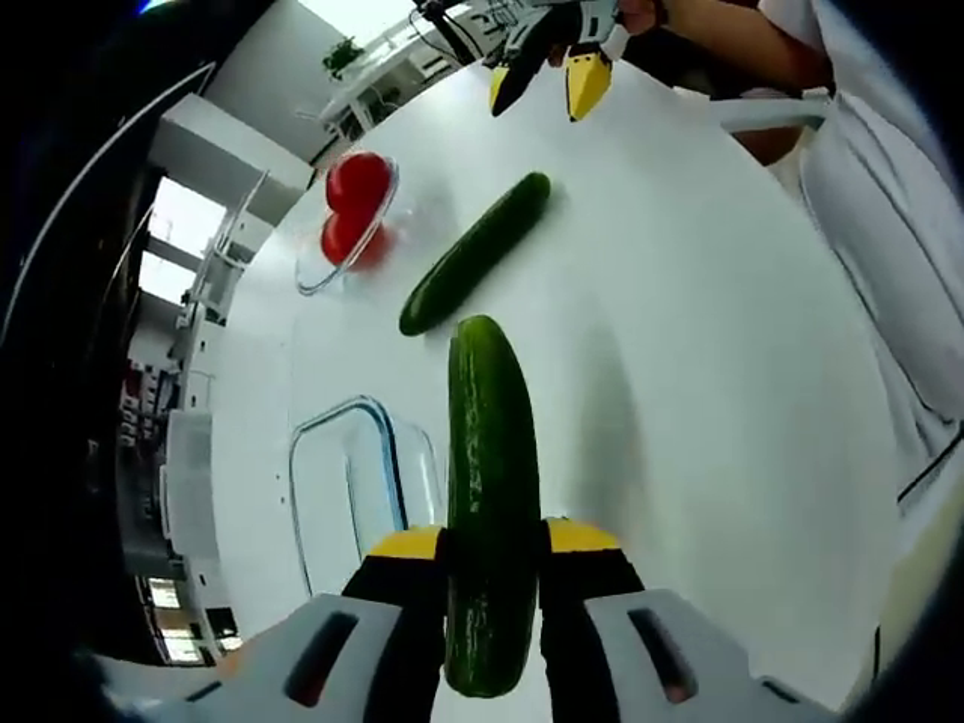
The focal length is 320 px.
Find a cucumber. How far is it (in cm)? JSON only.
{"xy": [514, 214], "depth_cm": 21.3}
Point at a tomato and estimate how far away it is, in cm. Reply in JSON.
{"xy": [359, 176], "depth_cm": 23.0}
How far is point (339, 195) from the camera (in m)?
0.23
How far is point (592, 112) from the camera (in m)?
0.23
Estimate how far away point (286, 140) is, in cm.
286.5
